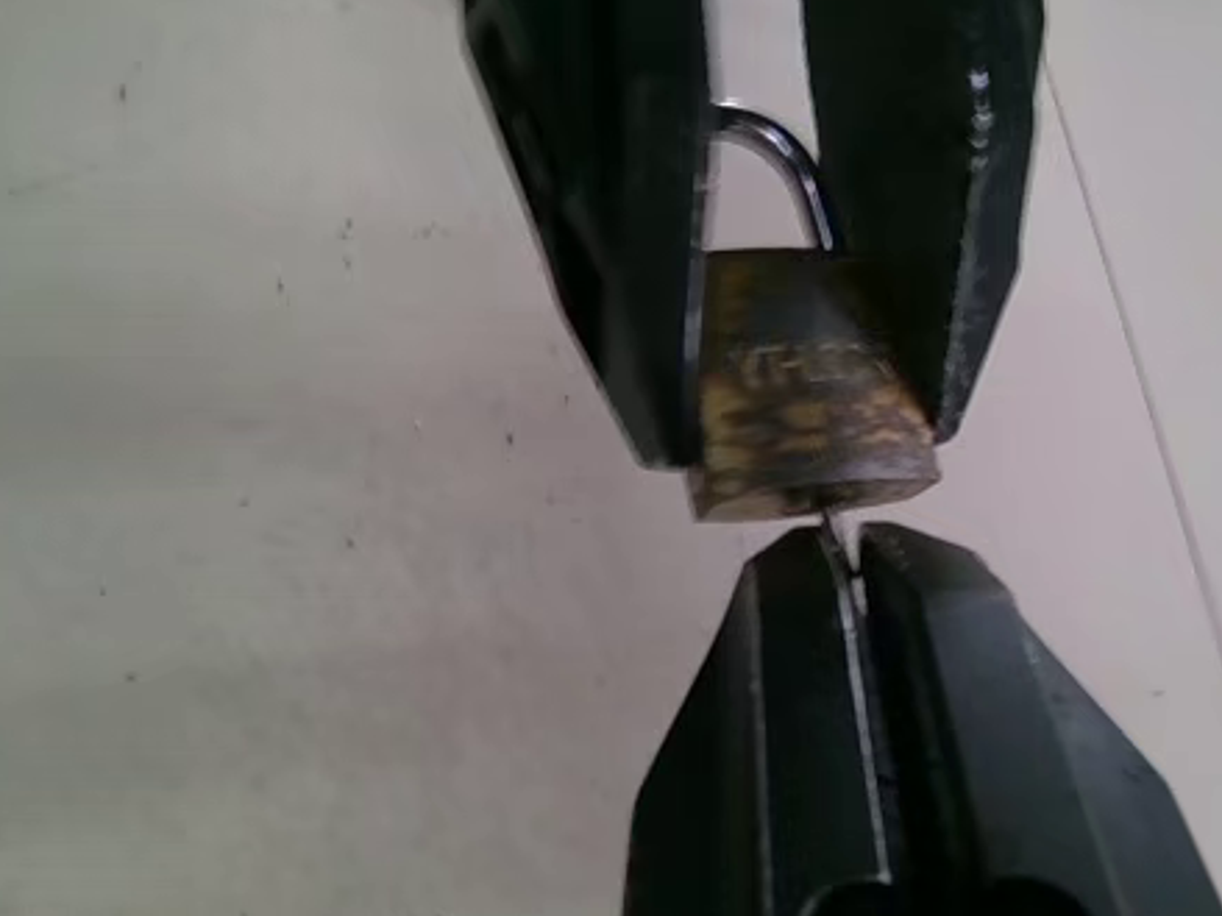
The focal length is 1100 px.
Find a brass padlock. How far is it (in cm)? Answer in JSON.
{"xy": [811, 421], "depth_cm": 9.4}
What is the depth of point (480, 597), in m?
0.167
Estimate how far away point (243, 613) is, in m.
0.146
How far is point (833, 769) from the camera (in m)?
0.065
